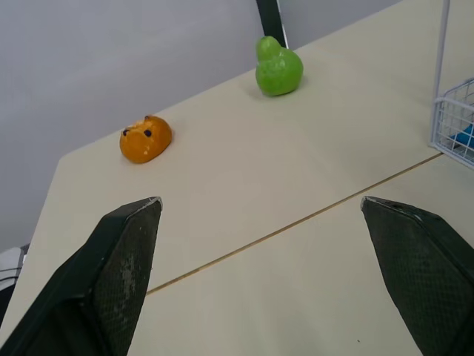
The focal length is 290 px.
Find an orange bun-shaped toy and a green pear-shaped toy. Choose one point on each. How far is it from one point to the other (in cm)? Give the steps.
Orange bun-shaped toy: pixel (144, 140), depth ≈ 43.7 cm
Green pear-shaped toy: pixel (278, 73), depth ≈ 43.9 cm
Gap in the image plane ≈ 22.7 cm
Depth gap = 43.9 - 43.7 = 0.2 cm
Straight-line distance = sqrt(gap in the image plane^2 + depth gap^2) = sqrt(22.7^2 + 0.2^2) = 22.7 cm
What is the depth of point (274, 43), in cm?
43.6
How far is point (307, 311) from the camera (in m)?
0.215
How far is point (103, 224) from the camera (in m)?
0.073
